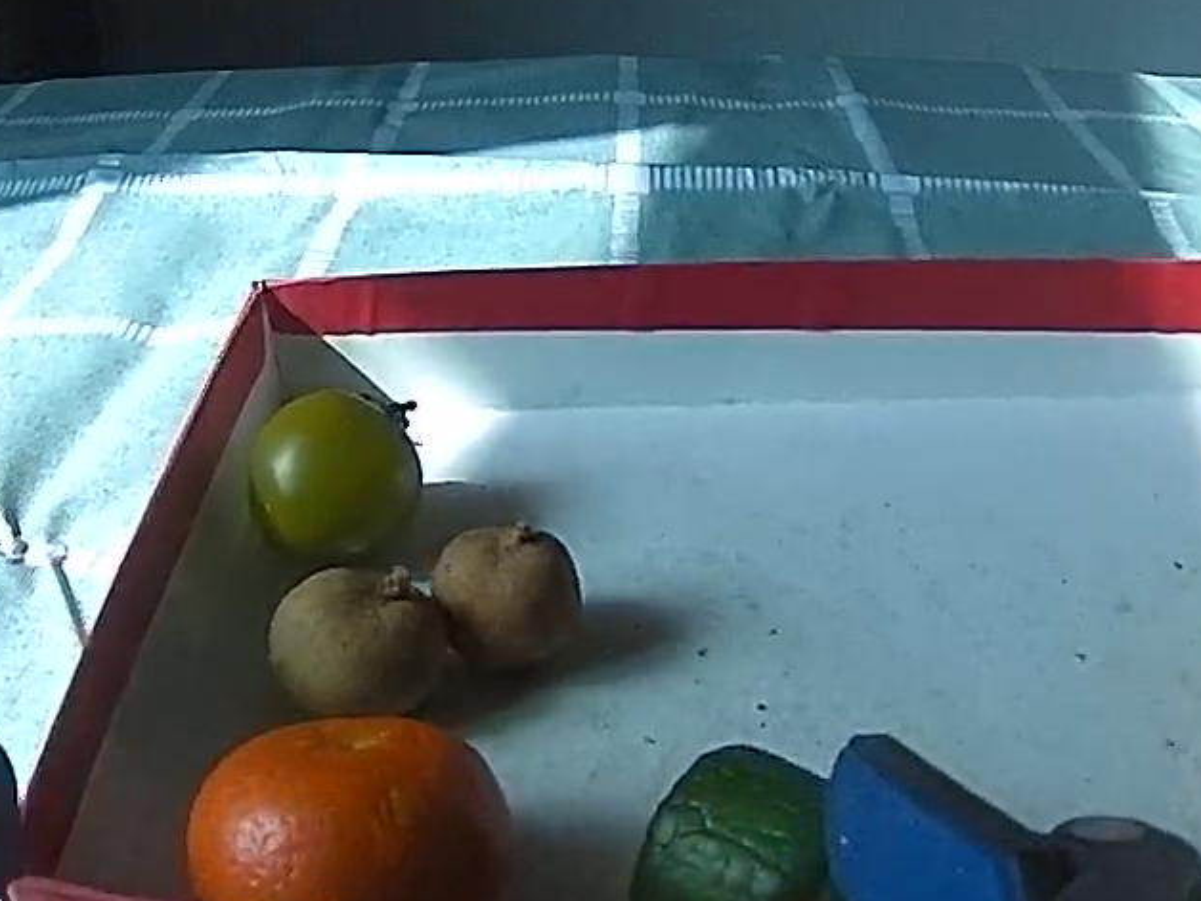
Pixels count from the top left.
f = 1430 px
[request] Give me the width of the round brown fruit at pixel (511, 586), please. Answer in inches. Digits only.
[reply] 1.0
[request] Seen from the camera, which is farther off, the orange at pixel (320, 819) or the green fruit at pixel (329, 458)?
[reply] green fruit
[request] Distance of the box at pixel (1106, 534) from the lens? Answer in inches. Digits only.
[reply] 10.8
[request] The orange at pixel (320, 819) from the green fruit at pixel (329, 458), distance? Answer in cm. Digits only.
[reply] 10.4
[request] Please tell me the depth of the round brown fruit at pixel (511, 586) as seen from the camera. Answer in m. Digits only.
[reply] 0.245
